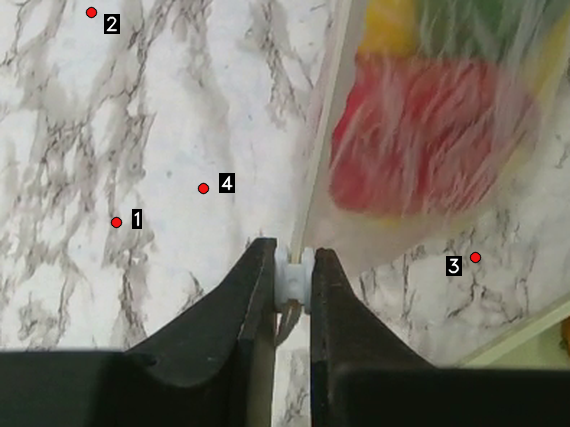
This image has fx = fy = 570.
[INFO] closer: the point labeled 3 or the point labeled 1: The point labeled 3.
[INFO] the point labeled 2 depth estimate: 44 cm.
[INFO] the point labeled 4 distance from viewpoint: 40 cm.
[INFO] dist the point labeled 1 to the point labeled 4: 7 cm.
